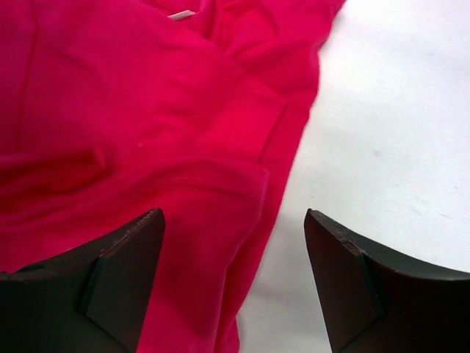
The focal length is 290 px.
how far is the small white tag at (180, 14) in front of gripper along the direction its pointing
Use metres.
0.146 m
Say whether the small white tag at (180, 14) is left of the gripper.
Yes
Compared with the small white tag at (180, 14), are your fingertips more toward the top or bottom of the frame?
Bottom
